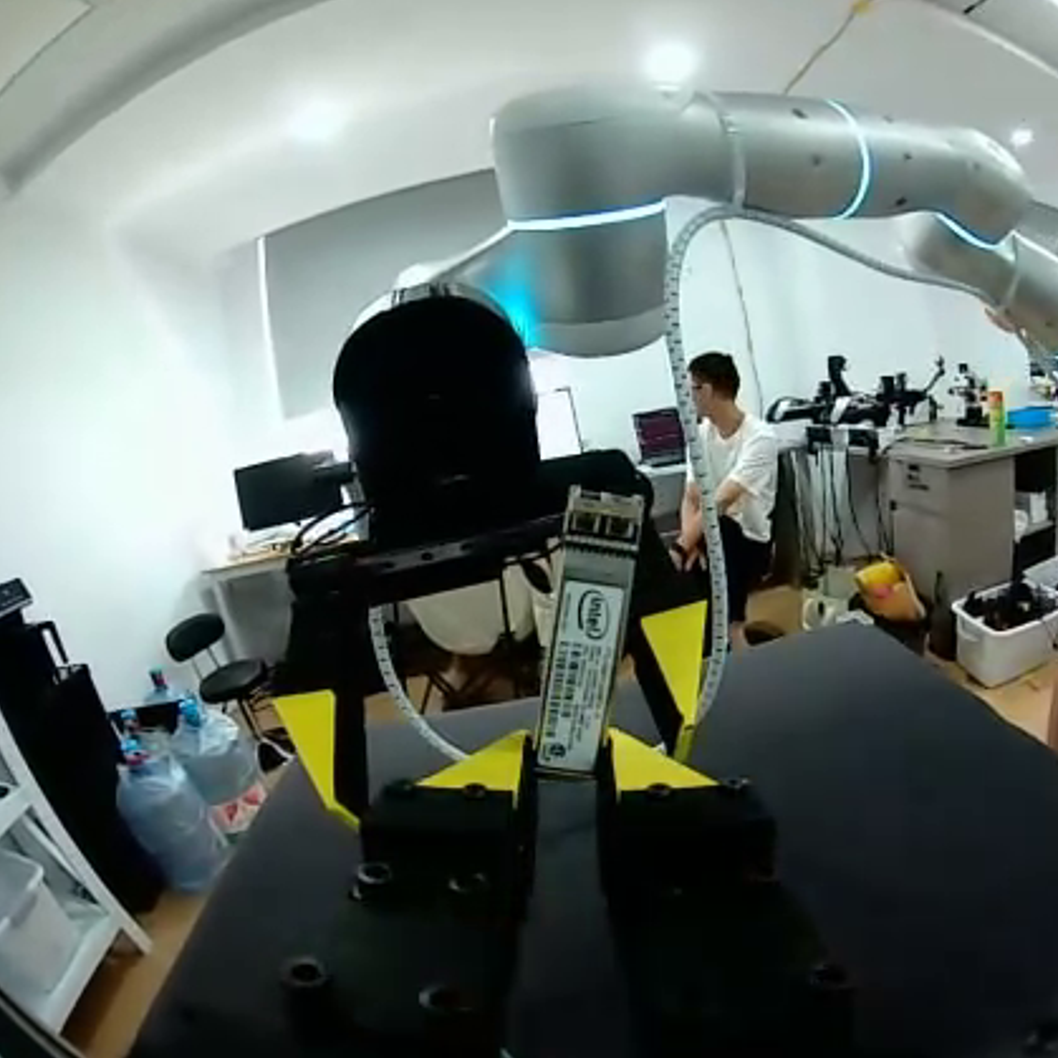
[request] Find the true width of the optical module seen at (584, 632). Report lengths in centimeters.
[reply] Around 1.4 centimeters across.
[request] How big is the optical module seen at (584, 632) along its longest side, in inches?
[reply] Estimated 2.3 inches.
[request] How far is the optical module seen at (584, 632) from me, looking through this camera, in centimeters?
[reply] Looks like 10.0 centimeters.
